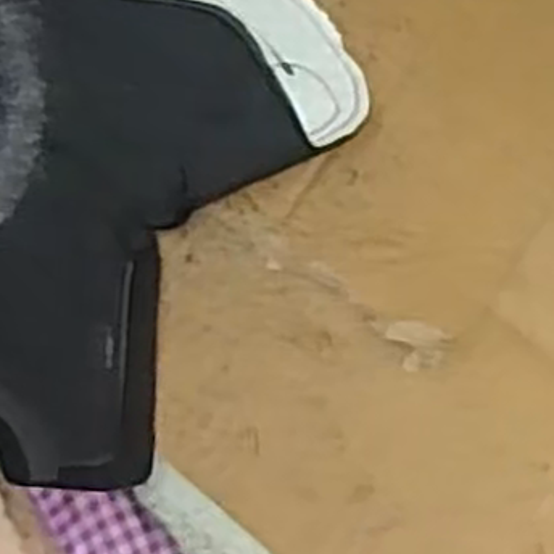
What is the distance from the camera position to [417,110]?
500 mm

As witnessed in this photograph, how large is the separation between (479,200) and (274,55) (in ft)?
0.342

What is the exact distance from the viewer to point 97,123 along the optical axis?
47.6cm

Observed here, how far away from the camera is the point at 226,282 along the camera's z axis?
1.587 feet

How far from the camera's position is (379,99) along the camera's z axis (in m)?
0.501

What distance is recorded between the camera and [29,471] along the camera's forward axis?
18.32 inches

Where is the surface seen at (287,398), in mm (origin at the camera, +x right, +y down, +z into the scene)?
(4, 47, 472)

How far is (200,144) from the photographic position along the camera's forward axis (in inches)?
18.58

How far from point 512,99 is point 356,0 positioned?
80 mm

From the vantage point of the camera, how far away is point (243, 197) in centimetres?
48.7

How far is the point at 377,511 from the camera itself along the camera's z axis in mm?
465

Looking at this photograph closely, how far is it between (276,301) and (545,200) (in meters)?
0.121

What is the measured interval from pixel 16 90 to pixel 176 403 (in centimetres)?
14.4

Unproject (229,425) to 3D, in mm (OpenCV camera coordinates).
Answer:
(-19, 57, 469)

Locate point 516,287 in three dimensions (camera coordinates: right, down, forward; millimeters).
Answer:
(97, 4, 488)

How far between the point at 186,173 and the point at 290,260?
2.20 inches

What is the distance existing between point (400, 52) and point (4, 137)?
0.173 meters

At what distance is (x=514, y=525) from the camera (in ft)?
1.533
